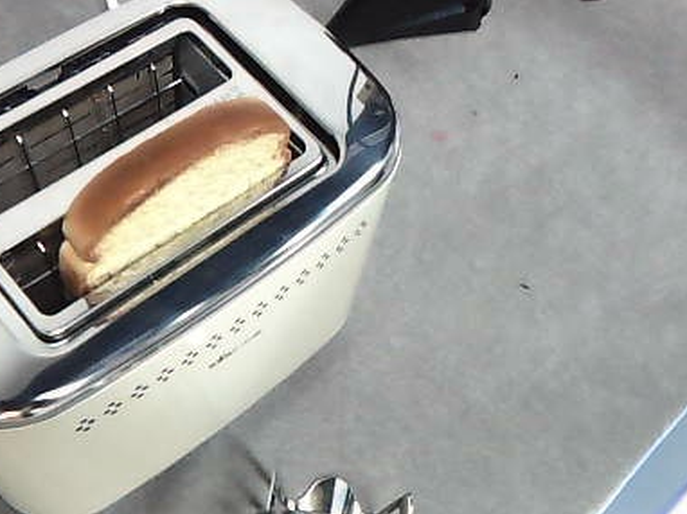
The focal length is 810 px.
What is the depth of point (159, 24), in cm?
39.4
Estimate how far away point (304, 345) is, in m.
0.48
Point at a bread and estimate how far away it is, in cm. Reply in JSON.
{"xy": [218, 157], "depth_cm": 31.7}
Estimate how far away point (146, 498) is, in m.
0.48
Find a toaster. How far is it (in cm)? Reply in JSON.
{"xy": [71, 398], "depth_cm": 31.5}
